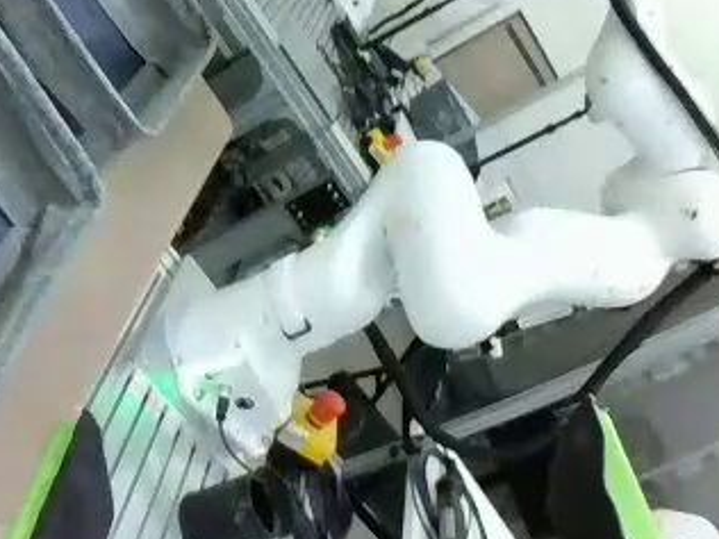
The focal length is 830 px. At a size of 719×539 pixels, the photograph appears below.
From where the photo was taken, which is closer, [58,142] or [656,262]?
[58,142]

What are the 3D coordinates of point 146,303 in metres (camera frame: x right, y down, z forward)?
(-0.255, 0.043, 0.971)

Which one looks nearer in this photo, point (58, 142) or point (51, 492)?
point (51, 492)

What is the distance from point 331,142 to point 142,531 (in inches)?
53.67

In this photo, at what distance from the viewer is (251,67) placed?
1992 millimetres

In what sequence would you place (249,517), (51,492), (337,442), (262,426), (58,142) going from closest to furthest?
(51,492), (58,142), (249,517), (262,426), (337,442)

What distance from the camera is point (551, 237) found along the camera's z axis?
863 millimetres

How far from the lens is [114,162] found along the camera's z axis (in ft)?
2.509

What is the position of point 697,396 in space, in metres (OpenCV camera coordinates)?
(1.428, 0.546, 3.269)

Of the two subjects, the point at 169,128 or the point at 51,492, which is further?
the point at 169,128

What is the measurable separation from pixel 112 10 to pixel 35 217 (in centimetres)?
36.8

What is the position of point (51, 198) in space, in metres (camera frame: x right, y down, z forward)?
(-0.236, -0.053, 0.603)

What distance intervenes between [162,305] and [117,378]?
153 millimetres

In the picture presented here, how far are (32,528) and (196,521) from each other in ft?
2.643

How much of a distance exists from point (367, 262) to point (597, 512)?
0.780 meters

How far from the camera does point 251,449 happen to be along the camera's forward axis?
100.7 cm

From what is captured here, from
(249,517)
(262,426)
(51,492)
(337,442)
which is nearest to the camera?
(51,492)

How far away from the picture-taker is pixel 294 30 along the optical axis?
6.877 feet

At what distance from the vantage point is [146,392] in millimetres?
901

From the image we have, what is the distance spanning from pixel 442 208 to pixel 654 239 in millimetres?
255

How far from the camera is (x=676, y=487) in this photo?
9.807 ft

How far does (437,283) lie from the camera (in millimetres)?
815

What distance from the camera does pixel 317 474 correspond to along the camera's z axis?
1110mm
